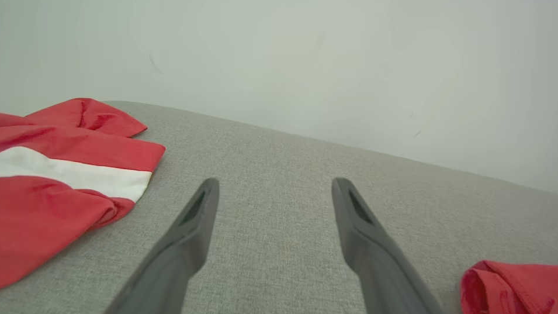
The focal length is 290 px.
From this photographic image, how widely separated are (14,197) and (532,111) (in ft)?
2.64

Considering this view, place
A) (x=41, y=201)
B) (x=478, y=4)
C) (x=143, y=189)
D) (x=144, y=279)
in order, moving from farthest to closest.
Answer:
(x=478, y=4) → (x=143, y=189) → (x=41, y=201) → (x=144, y=279)

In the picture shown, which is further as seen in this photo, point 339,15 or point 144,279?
point 339,15

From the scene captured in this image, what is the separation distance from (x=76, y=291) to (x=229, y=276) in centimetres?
8.9

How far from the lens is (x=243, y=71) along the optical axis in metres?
0.55

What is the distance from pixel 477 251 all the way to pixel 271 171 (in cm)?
20.3

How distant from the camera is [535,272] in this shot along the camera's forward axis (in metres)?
0.20

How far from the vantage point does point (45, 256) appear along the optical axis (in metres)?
0.16

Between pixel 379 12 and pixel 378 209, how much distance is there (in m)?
0.39

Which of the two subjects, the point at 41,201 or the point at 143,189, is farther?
the point at 143,189

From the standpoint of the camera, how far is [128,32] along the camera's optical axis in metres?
0.52

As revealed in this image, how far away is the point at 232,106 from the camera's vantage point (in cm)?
57.5

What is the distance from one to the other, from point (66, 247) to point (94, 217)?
2.7cm

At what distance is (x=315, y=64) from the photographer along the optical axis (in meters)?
0.54

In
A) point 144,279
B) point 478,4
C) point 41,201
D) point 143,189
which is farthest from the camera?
point 478,4

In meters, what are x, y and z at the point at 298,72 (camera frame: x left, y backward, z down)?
(-0.036, -0.547, -0.161)

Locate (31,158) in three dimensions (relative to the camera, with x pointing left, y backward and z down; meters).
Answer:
(0.178, -0.194, 0.001)

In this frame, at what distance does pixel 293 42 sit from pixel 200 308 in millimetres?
474

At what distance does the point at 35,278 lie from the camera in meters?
0.16

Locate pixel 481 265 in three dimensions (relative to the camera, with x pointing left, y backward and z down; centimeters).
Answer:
(-14.4, -20.2, 7.7)

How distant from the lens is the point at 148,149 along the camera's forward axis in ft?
0.85

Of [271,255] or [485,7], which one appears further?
[485,7]

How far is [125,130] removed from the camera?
0.30 metres
